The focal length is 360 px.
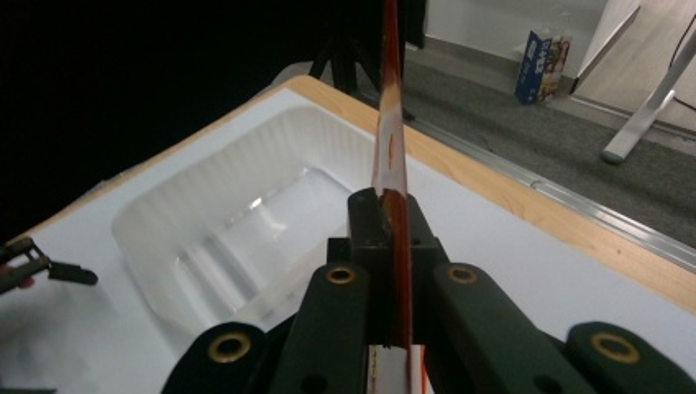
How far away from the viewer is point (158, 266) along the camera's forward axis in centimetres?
37.6

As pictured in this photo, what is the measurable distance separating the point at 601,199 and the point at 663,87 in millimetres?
568

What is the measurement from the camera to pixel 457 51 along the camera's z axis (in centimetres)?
174.3

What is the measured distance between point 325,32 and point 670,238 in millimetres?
1373

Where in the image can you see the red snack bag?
(393, 123)

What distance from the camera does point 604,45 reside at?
1548 millimetres

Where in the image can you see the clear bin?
(247, 222)

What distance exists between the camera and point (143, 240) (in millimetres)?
346

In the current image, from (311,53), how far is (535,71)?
941 millimetres

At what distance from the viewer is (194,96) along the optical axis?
1311 mm

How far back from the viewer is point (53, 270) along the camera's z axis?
12.61 inches

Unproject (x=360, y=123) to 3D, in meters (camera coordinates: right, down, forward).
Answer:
(0.021, -0.111, 0.537)

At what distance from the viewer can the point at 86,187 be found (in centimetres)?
121.5

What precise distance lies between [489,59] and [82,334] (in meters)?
1.762

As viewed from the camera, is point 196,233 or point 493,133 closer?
point 196,233

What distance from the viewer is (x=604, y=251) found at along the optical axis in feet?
1.206

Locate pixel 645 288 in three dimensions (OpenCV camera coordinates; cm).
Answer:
(28.5, 8.6, 33.7)

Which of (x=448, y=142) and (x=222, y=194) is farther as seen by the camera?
(x=448, y=142)

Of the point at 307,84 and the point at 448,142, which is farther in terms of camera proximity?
the point at 448,142
